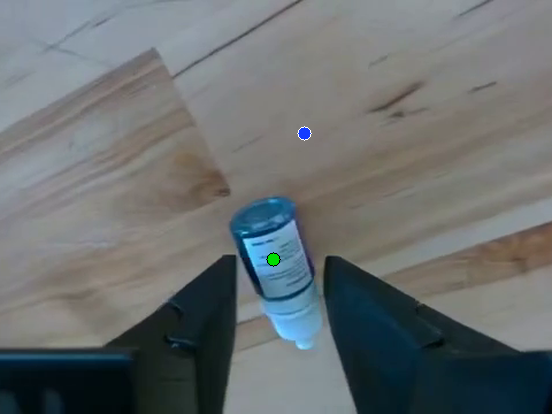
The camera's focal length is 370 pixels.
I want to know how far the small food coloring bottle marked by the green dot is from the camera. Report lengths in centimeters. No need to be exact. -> Roughly 10 cm
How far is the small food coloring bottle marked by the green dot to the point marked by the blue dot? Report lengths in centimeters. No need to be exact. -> Roughly 4 cm
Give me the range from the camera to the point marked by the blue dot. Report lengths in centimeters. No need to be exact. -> Roughly 11 cm
